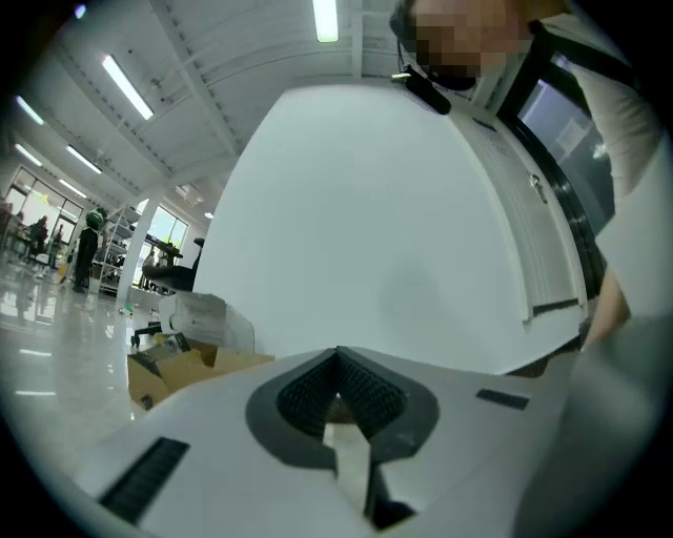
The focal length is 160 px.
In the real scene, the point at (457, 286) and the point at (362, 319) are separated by 14.5 inches, point to point.
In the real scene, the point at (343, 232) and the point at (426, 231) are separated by 12.4 inches, point to point.
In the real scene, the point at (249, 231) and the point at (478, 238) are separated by 37.3 inches, point to point.
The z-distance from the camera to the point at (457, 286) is 19.1 inches.
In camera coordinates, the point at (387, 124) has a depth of 30.7 inches.
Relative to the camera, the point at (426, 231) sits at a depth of 21.5 inches.
